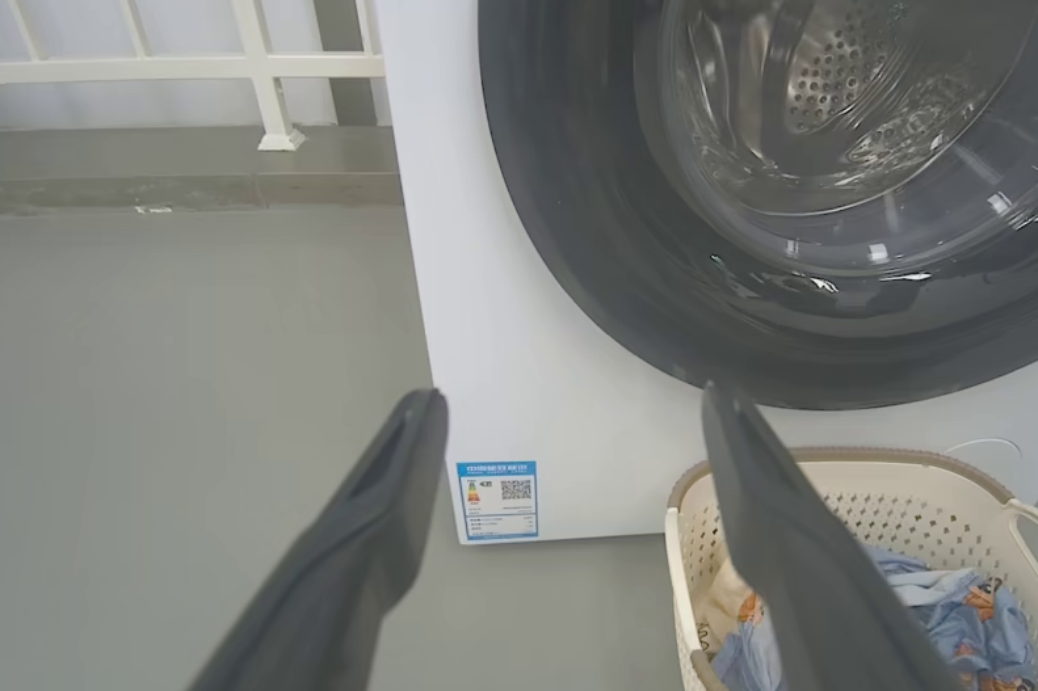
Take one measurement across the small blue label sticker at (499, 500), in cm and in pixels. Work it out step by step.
Real size ≈ 6.1 cm
Edge pixels: (462, 503), (536, 499)
Size in the image = √((536 − 462)² + (503 − 499)²) = 74 px
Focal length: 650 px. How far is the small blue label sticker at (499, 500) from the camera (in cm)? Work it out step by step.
Distance = focal length × real size / size in the image = 650 × 6.1 / 74 = 53.6 cm
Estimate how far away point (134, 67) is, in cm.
93.5
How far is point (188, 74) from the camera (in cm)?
95.7
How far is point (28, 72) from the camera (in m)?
0.91
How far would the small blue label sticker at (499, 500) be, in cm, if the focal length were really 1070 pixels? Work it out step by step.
Distance = focal length × real size / size in the image = 1070 × 6.1 / 74 = 88.2 cm
